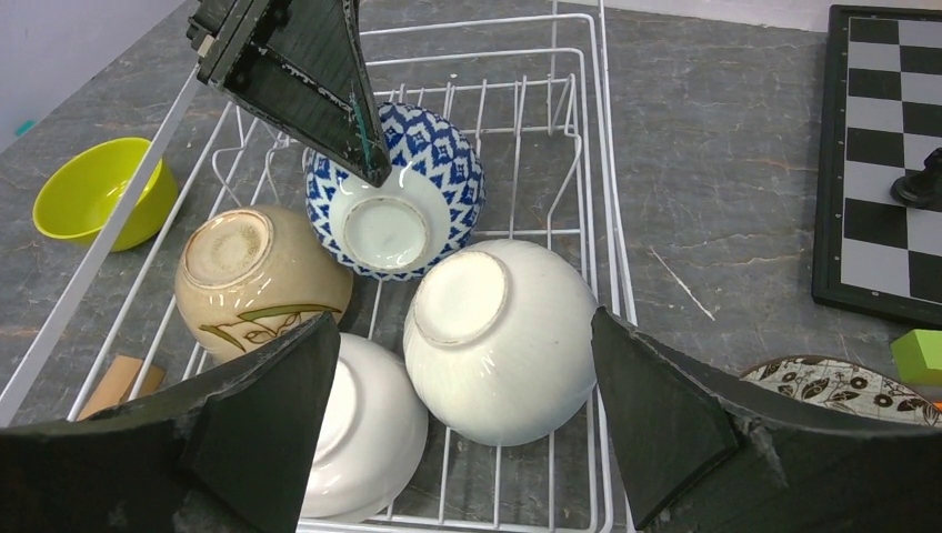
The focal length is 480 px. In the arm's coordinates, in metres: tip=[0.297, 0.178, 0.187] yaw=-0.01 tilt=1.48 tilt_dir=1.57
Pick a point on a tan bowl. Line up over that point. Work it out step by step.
Tan bowl: at (260, 278)
Spot straight below the gripper: (493, 410)
Error right in the picture ≈ -0.138 m
Error up in the picture ≈ 0.086 m
Picture right, in the arm's axes = (cos(yaw), sin(yaw)) = (cos(-0.01), sin(-0.01)) = (1.000, -0.010)
Picture up, in the arm's axes = (-sin(yaw), cos(yaw)) = (0.010, 1.000)
Move = error right × picture right + error up × picture up = -0.138 × (1.000, -0.010) + 0.086 × (0.010, 1.000) = (-0.137, 0.087) m
Target = tip + move = (0.297, 0.178) + (-0.137, 0.087) = (0.160, 0.265) m
Distance to move = √((-0.137)² + 0.087²) = 0.162 m
Already lined up (within 0.02 m)? 0.162 ≥ 0.02, so no
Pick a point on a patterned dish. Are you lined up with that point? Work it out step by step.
Patterned dish: at (390, 228)
Spot straight below the gripper: (493, 410)
Error right in the picture ≈ -0.053 m
Error up in the picture ≈ 0.099 m
Picture right, in the arm's axes = (cos(yaw), sin(yaw)) = (cos(-0.01), sin(-0.01)) = (1.000, -0.010)
Picture up, in the arm's axes = (-sin(yaw), cos(yaw)) = (0.010, 1.000)
Move = error right × picture right + error up × picture up = -0.053 × (1.000, -0.010) + 0.099 × (0.010, 1.000) = (-0.052, 0.100) m
Target = tip + move = (0.297, 0.178) + (-0.052, 0.100) = (0.245, 0.278) m
Distance to move = √((-0.052)² + 0.100²) = 0.113 m
Lined up (within 0.02 m)? 0.113 ≥ 0.02, so no
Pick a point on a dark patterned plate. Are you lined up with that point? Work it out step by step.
Dark patterned plate: at (825, 382)
Spot straight below the gripper: (493, 410)
Error right in the picture ≈ 0.170 m
Error up in the picture ≈ 0.019 m
Picture right, in the arm's axes = (cos(yaw), sin(yaw)) = (cos(-0.01), sin(-0.01)) = (1.000, -0.010)
Picture up, in the arm's axes = (-sin(yaw), cos(yaw)) = (0.010, 1.000)
Move = error right × picture right + error up × picture up = 0.170 × (1.000, -0.010) + 0.019 × (0.010, 1.000) = (0.170, 0.017) m
Target = tip + move = (0.297, 0.178) + (0.170, 0.017) = (0.467, 0.195) m
Distance to move = √(0.170² + 0.017²) = 0.171 m
Lined up (within 0.02 m)? 0.171 ≥ 0.02, so no
